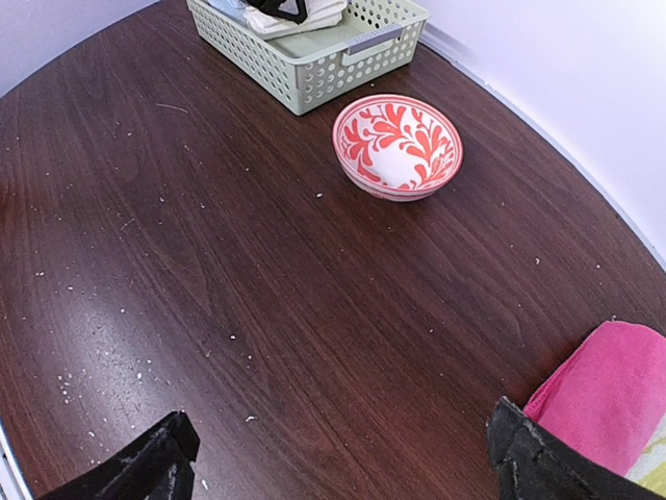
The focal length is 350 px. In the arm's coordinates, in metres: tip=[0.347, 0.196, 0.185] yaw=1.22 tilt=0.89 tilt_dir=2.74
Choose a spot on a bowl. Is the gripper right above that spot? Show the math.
Bowl: at (399, 148)
Where the gripper would land: (329, 424)
Error right in the picture ≈ 0.068 m
Error up in the picture ≈ 0.250 m
Picture right, in the arm's axes = (cos(yaw), sin(yaw)) = (cos(1.22), sin(1.22)) = (0.344, 0.939)
Picture up, in the arm's axes = (-sin(yaw), cos(yaw)) = (-0.939, 0.344)
Move = error right · picture right + error up · picture up = 0.068 · (0.344, 0.939) + 0.250 · (-0.939, 0.344) = (-0.211, 0.150) m
Target = tip + move = (0.347, 0.196) + (-0.211, 0.150) = (0.136, 0.346) m
Length of the move = √((-0.211)² + 0.150²) = 0.259 m
Lined up (within 0.02 m)? 0.259 ≥ 0.02, so no
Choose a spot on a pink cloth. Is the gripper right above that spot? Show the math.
Pink cloth: at (602, 403)
Where the gripper would land: (329, 424)
Error right in the picture ≈ 0.200 m
Error up in the picture ≈ -0.009 m (as if seen from straight overhead; perspective puts the point's pixel above the landing spot)
Picture right, in the arm's axes = (cos(yaw), sin(yaw)) = (cos(1.22), sin(1.22)) = (0.344, 0.939)
Picture up, in the arm's axes = (-sin(yaw), cos(yaw)) = (-0.939, 0.344)
Move = error right · picture right + error up · picture up = 0.200 · (0.344, 0.939) + (-0.009) · (-0.939, 0.344) = (0.077, 0.185) m
Target = tip + move = (0.347, 0.196) + (0.077, 0.185) = (0.424, 0.381) m
Length of the move = √(0.077² + 0.185²) = 0.200 m
Lined up (within 0.02 m)? 0.200 ≥ 0.02, so no
